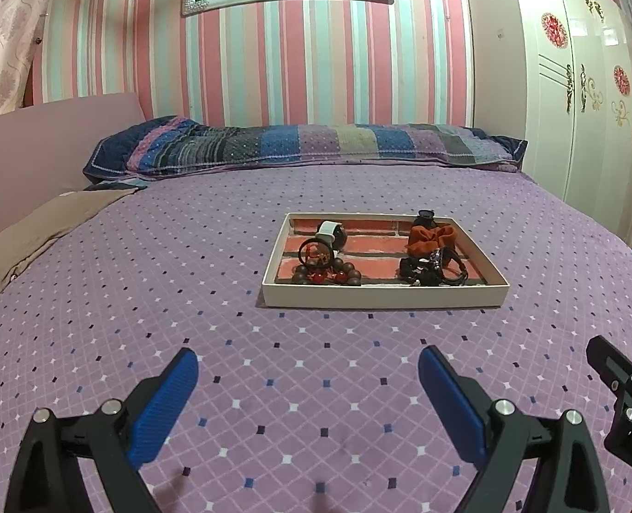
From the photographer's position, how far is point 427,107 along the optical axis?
156.4 cm

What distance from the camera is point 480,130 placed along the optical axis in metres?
1.421

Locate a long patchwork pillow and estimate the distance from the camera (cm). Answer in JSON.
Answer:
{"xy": [306, 146], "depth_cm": 111.2}

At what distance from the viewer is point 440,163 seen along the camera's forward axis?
3.710 feet

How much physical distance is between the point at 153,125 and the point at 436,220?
1.598m

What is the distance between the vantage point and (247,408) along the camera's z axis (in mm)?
221

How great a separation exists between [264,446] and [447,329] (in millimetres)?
236

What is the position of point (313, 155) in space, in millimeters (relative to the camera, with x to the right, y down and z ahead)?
(-8, -412, 1109)

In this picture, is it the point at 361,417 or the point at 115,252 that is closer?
the point at 361,417

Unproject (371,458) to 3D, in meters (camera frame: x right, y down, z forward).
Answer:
(0.044, 0.155, 0.176)

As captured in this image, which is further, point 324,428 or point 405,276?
point 405,276

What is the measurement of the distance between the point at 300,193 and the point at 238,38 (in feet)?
4.662

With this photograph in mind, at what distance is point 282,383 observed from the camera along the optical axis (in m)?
0.246

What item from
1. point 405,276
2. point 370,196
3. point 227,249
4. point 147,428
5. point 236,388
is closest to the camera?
point 147,428

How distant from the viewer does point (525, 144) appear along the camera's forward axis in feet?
3.498

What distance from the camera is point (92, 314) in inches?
12.56

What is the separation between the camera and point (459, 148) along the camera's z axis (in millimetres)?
1160

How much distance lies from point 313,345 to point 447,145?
1220 mm

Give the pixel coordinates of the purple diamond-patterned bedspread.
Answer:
[306, 241]
